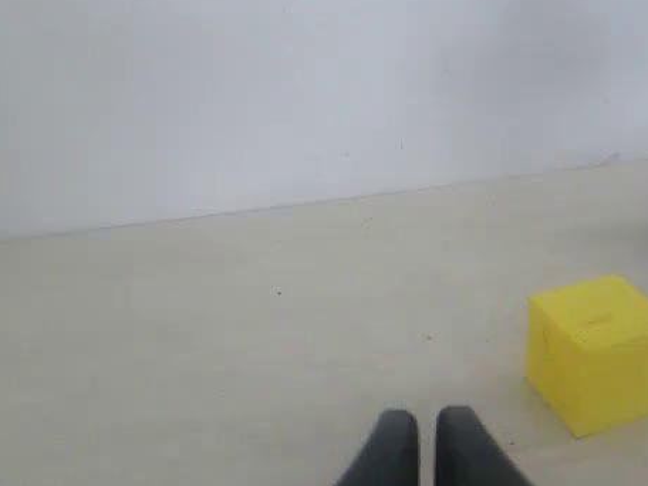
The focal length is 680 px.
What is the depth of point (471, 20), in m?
0.611
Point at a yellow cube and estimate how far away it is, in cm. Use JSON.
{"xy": [604, 344], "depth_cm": 36.1}
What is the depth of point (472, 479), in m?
0.090
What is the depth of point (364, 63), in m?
0.611
